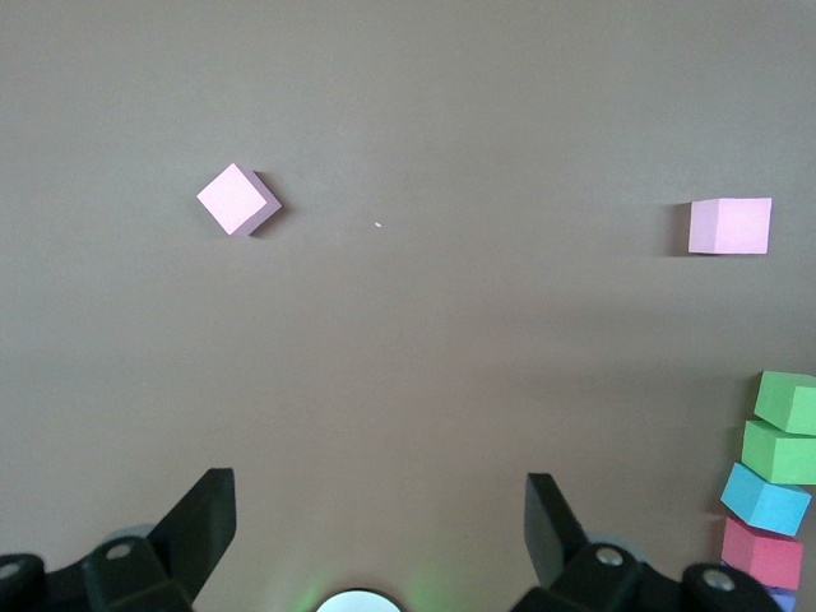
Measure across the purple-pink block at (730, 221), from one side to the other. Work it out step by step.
Actual size ≈ 6.2 cm
Edge pixels: (730, 198), (730, 253)
Size in pixels = 253 - 198 = 55 px
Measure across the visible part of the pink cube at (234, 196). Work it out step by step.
Actual size ≈ 7.1 cm
Edge pixels: (218, 177), (259, 224)
Size in pixels = √((259 - 218)² + (224 - 177)²) = 62 px
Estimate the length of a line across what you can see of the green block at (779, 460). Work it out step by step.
Actual size ≈ 6.7 cm
Edge pixels: (779, 429), (779, 483)
Size in pixels = 483 - 429 = 54 px
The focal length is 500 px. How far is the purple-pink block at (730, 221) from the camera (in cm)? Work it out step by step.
Distance from the camera = focal length · actual size / size in pixels = 500 · 6.2 / 55 = 56.4 cm
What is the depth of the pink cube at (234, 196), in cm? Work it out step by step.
Distance from the camera = focal length · actual size / size in pixels = 500 · 7.1 / 62 = 57.3 cm
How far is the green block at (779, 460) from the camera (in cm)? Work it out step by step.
Distance from the camera = focal length · actual size / size in pixels = 500 · 6.7 / 54 = 62.0 cm
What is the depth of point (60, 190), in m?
0.646
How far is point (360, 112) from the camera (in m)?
0.616
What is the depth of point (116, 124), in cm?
63.0
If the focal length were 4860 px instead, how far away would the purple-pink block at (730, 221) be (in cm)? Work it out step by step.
Distance from the camera = focal length · actual size / size in pixels = 4860 · 6.2 / 55 = 547.9 cm
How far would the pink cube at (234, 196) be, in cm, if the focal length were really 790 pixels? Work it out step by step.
Distance from the camera = focal length · actual size / size in pixels = 790 · 7.1 / 62 = 90.5 cm
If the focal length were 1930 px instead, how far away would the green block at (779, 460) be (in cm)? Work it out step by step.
Distance from the camera = focal length · actual size / size in pixels = 1930 · 6.7 / 54 = 239.5 cm
